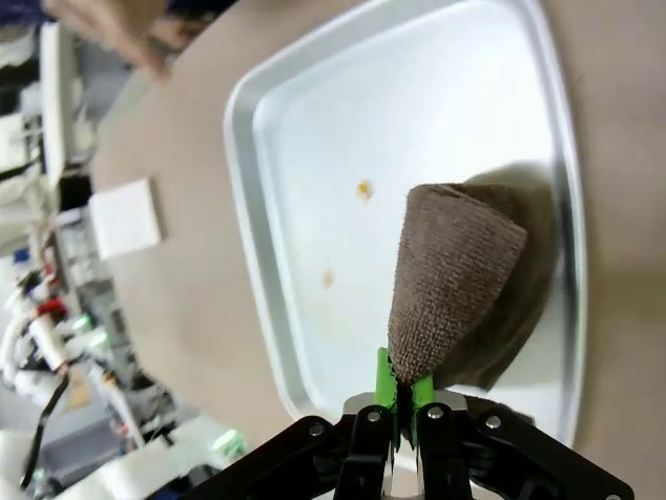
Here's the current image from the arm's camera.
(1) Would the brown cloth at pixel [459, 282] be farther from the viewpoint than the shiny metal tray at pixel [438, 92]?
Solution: no
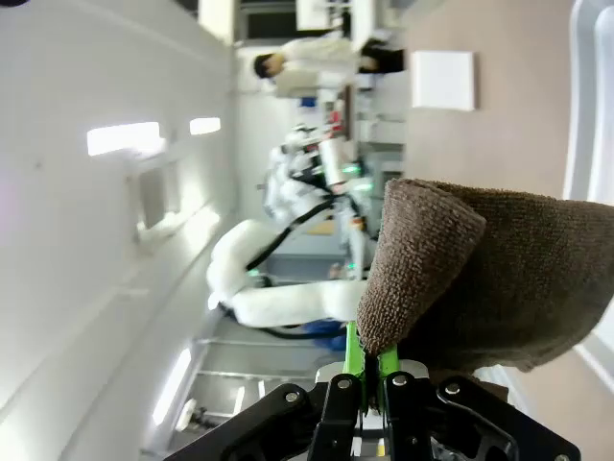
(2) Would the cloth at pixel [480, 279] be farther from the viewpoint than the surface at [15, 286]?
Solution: no
